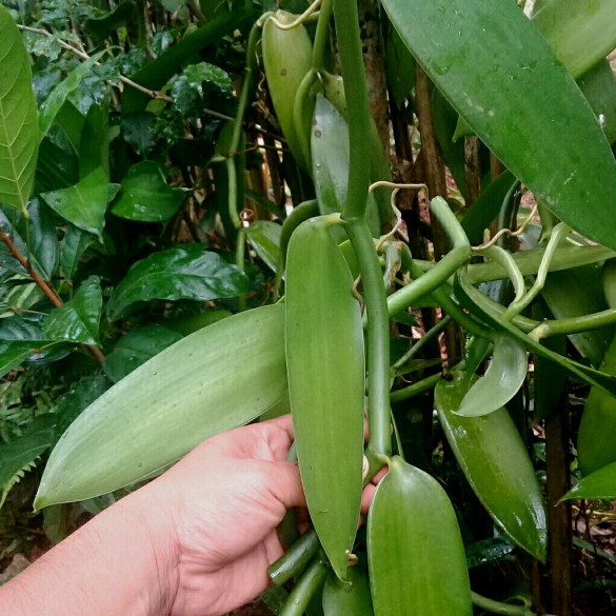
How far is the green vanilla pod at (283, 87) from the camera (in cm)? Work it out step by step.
Edge pixels: (296, 16), (296, 160)
True size ≈ 13.3 cm
Apparent size = 160 - 16 = 144 px
Focal length ≈ 640 px
Depth = focal length * true size / apparent size = 640 * 13.3 / 144 = 59.1 cm
